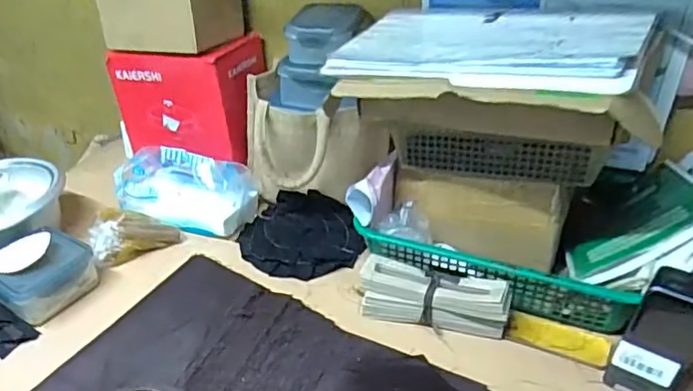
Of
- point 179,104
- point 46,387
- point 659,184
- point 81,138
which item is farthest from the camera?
point 81,138

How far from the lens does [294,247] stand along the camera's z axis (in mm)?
824

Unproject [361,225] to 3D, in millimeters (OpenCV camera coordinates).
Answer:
(15, 41, 733)

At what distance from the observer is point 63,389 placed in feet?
1.76

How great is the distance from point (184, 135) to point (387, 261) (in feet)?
1.49

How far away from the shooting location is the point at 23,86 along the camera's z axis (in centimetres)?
127.8

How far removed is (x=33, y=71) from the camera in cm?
124.9

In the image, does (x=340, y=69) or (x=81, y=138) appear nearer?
(x=340, y=69)

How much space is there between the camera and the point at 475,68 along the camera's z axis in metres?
0.60

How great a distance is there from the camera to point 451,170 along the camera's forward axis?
28.27 inches

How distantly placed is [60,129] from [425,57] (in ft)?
3.34

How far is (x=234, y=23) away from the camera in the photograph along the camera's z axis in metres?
0.90

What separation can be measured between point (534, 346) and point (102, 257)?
1.894 feet

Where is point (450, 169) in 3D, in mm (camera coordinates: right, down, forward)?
(119, -28, 718)

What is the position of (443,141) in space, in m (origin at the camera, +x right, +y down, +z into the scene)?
(0.107, -0.060, 0.698)

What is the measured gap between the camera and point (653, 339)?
579mm

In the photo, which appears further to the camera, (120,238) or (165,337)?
(120,238)

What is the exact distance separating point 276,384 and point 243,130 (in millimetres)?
468

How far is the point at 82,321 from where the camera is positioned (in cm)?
69.9

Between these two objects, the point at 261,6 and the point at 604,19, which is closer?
the point at 604,19

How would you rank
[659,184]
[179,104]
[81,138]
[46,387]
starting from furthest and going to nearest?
[81,138] > [179,104] > [659,184] > [46,387]

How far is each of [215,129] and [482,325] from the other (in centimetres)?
50.9

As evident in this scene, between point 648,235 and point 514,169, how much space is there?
0.15m
